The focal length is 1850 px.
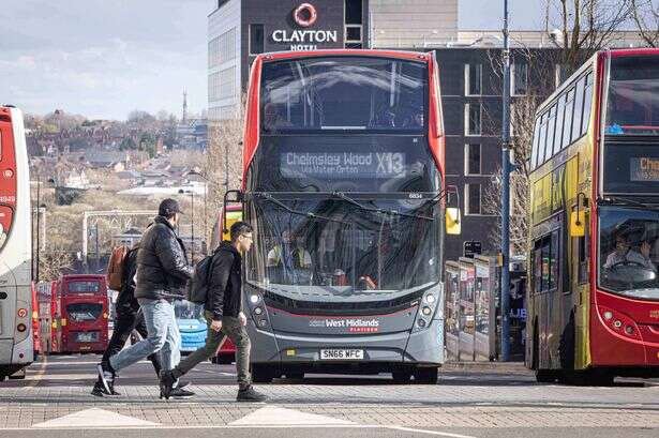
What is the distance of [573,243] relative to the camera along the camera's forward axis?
24.7 m

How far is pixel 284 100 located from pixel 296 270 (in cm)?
228

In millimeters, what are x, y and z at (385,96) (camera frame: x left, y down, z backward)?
(-743, -1629, -24703)

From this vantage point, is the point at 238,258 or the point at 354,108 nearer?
the point at 238,258

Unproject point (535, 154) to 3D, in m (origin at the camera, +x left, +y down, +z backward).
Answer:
(-3.38, -1.06, -30.42)

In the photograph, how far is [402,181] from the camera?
2450 cm

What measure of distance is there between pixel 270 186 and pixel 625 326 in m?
4.98

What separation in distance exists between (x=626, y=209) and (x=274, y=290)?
470cm

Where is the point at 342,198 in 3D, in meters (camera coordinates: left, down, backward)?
(-0.17, -0.27, -24.45)

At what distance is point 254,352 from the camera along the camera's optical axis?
2428cm

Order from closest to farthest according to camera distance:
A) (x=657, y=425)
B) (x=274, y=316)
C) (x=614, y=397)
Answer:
(x=657, y=425) → (x=614, y=397) → (x=274, y=316)

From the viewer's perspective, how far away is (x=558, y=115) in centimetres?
2714

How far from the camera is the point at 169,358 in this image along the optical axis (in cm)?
1872

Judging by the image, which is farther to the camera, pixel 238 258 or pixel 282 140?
pixel 282 140

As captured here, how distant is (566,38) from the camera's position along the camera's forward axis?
1742 inches

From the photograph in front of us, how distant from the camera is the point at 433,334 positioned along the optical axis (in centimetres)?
2439

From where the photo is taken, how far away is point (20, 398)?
19.0 metres

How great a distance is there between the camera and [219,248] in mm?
18172

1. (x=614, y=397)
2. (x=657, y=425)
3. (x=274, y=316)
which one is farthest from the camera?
(x=274, y=316)

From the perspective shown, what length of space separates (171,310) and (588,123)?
23.5ft

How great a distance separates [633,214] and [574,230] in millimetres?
939

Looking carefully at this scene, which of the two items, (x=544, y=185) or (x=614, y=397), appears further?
(x=544, y=185)

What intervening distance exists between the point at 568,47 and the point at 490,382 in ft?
60.7
